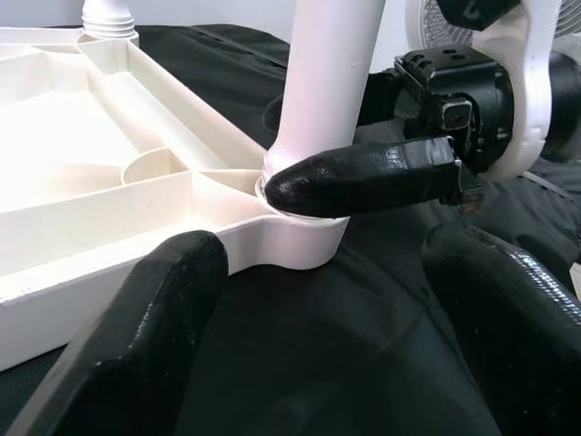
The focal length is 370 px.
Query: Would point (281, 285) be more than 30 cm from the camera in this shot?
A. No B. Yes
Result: A. No
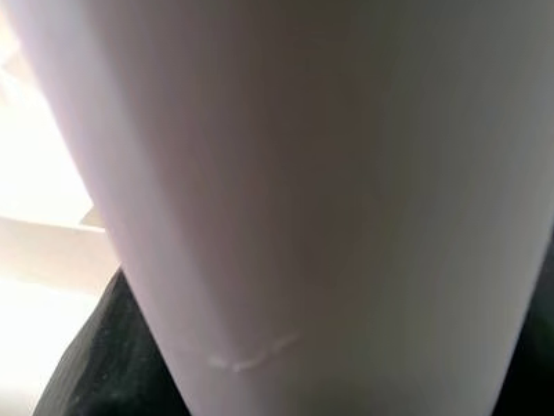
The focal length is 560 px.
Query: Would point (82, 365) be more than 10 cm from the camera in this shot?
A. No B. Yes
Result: A. No
